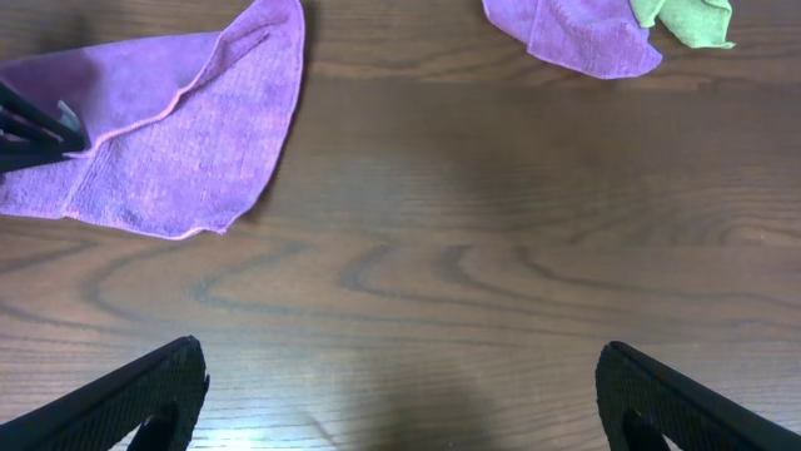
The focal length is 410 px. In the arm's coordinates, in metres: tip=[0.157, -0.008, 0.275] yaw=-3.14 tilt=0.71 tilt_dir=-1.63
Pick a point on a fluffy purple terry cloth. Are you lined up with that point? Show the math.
Fluffy purple terry cloth: at (182, 100)
Going straight down, the gripper lands at: (379, 347)
Error right in the picture ≈ -0.208 m
Error up in the picture ≈ 0.238 m
Picture right, in the arm's axes = (cos(yaw), sin(yaw)) = (cos(-3.14), sin(-3.14)) = (-1.000, -0.002)
Picture up, in the arm's axes = (-sin(yaw), cos(yaw)) = (0.002, -1.000)
Move = error right · picture right + error up · picture up = -0.208 · (-1.000, -0.002) + 0.238 · (0.002, -1.000) = (0.208, -0.238) m
Goal = tip + move = (0.157, -0.008) + (0.208, -0.238) = (0.365, -0.246) m
Distance to move = √(0.208² + (-0.238)²) = 0.316 m
Lined up (within 0.02 m)? 0.316 ≥ 0.02, so no
